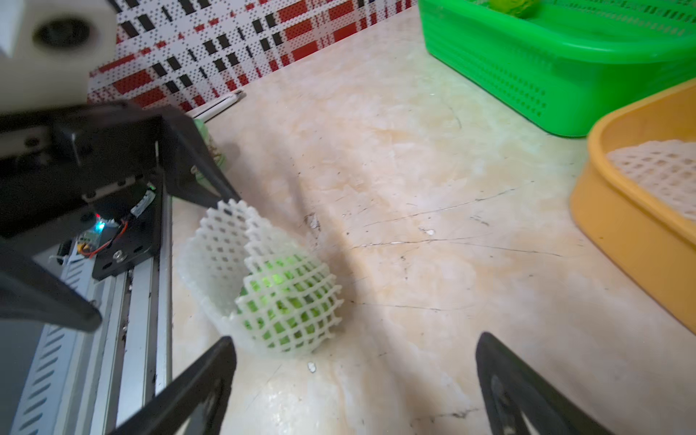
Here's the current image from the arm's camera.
### If the end effector should aim straight at the yellow tub at column 627, row 237, what in-plane move is needed?
7.1 in right; 0.2 in up

### If the end effector should aim straight at the green basket at column 566, row 64, what in-plane move is needed?
7.0 in right; 4.0 in up

### How far forward must the end effector still travel before its fingertips come level with the yellow tub at column 627, row 237?
approximately 2.9 in

